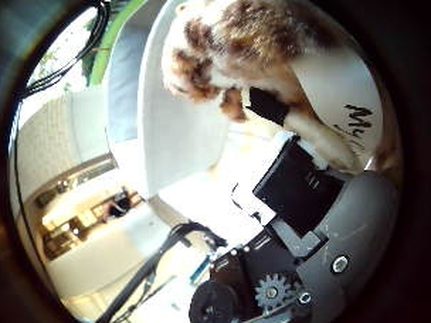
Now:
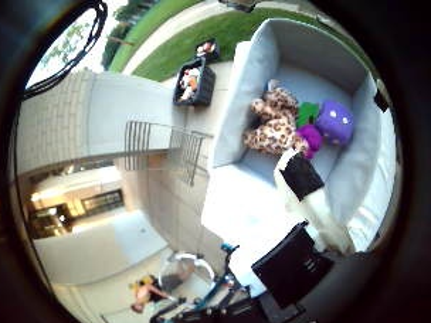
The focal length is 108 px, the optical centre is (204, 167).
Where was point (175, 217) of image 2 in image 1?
hidden
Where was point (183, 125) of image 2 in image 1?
hidden
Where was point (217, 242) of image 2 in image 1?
hidden
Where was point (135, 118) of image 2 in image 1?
hidden
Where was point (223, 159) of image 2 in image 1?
[123, 135]
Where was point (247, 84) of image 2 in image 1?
[118, 82]
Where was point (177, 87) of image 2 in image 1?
hidden
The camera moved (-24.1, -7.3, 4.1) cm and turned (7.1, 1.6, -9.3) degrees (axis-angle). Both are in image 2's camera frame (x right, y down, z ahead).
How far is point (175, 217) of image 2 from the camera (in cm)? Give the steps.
Match in image 1: hidden, so can't triangulate
Depth by eye ≈ 203.1 cm
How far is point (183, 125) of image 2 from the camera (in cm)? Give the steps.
Match in image 1: hidden, so can't triangulate
Depth by eye ≈ 142.4 cm
